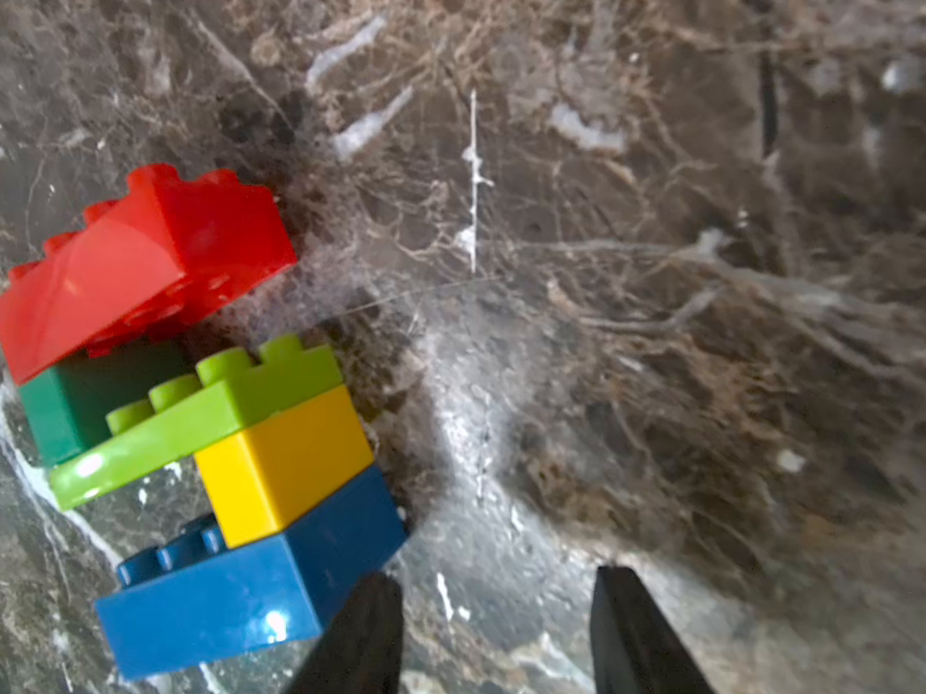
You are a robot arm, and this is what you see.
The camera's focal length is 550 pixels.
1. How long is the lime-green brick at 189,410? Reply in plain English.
0.07m.
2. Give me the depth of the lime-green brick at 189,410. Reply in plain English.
Around 0.11m.
